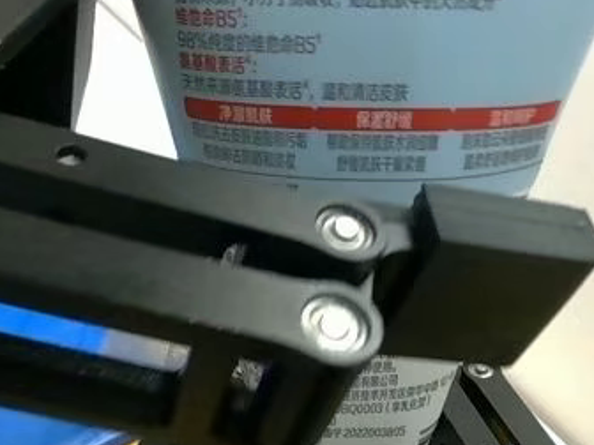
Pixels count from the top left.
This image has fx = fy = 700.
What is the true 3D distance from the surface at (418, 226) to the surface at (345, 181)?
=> 0.016m
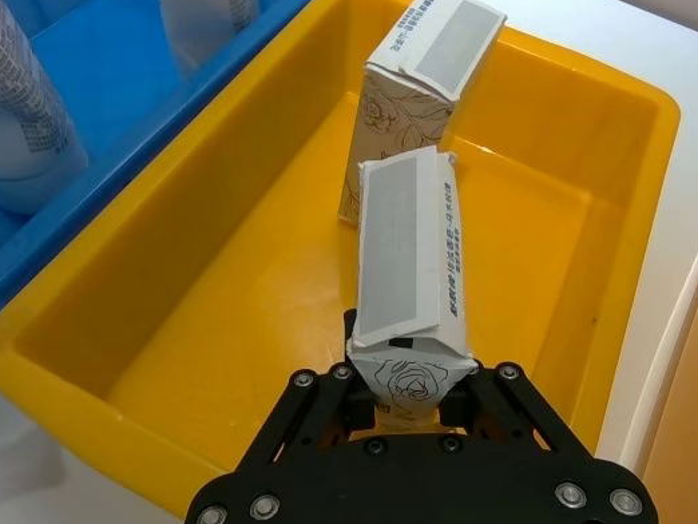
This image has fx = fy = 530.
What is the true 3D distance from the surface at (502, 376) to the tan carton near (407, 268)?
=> 0.043m
